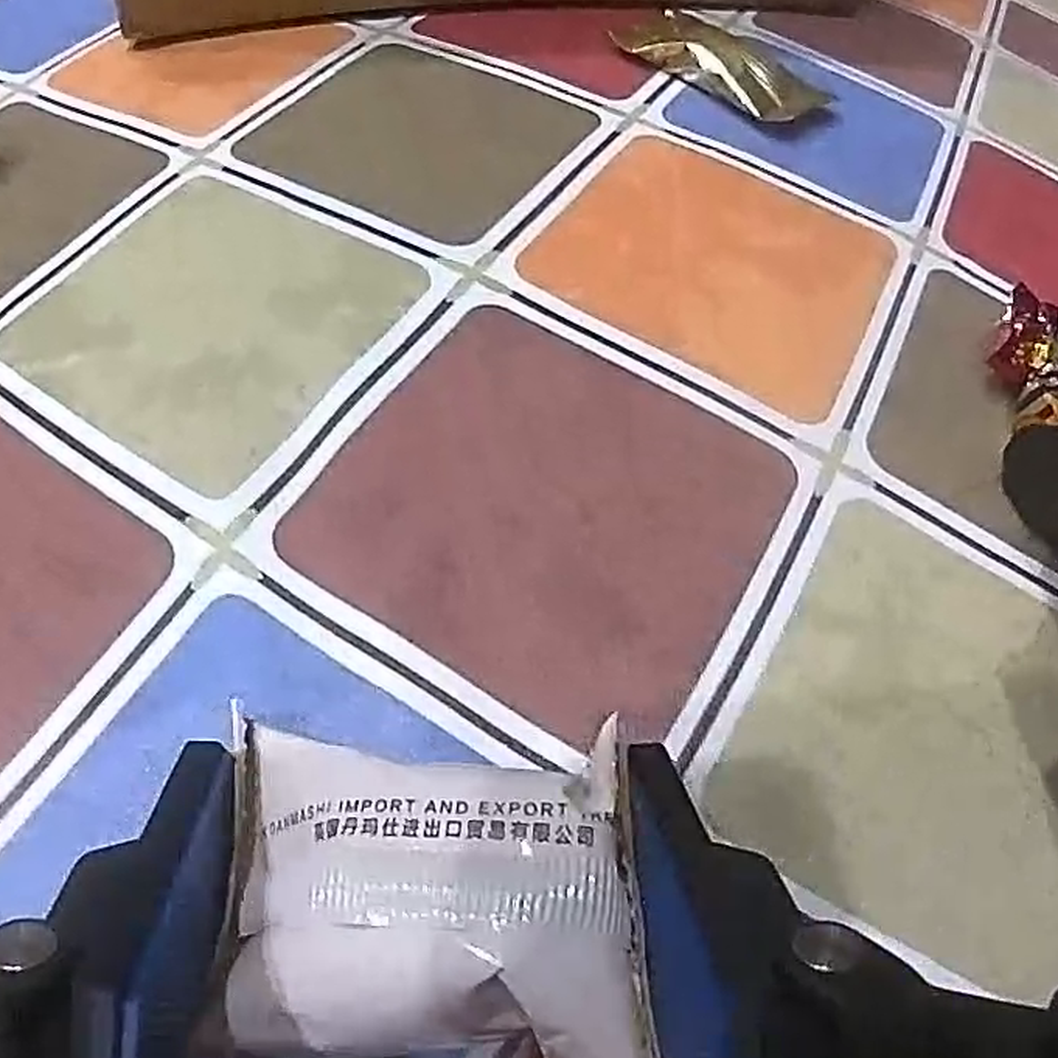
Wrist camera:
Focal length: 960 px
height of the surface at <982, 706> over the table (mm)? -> Relative to the table, the height of the surface at <982, 706> is 0 mm.
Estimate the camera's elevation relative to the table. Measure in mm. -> The camera is 126 mm above the table.
